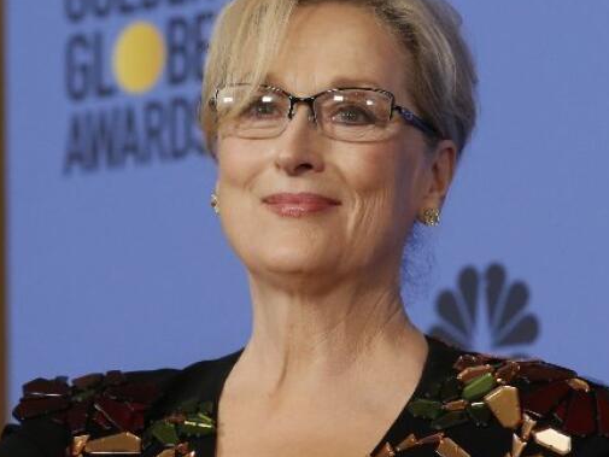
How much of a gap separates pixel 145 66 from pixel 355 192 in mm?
2667

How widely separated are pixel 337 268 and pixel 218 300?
7.62 feet

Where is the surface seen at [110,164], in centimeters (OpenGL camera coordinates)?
(-33, 11, -733)

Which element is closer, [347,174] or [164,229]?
[347,174]

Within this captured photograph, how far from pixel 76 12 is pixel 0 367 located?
13.9 feet

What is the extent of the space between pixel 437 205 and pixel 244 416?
14.9 inches

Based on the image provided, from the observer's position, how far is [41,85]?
24.7 ft

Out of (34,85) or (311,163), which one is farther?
(34,85)

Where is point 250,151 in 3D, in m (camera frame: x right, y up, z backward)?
(-0.06, 0.08, -4.63)

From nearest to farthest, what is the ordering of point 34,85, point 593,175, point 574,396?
1. point 574,396
2. point 593,175
3. point 34,85

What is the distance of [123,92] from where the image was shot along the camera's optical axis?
7326 millimetres

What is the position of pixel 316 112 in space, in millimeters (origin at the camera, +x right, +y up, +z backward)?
(13, 125, -4631)

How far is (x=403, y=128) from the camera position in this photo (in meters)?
4.70

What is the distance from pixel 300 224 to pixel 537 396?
313 millimetres

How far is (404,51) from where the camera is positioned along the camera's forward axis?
15.5 ft

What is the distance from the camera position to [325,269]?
4.61m

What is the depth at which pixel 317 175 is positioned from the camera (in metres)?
4.61

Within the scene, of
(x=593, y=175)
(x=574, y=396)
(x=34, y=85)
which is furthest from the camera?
(x=34, y=85)

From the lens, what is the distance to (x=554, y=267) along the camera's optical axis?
6209 mm

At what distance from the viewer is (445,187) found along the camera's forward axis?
4914mm

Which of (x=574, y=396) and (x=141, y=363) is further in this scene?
(x=141, y=363)

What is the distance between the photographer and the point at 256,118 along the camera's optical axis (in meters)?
4.66

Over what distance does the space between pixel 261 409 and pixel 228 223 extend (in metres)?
0.21
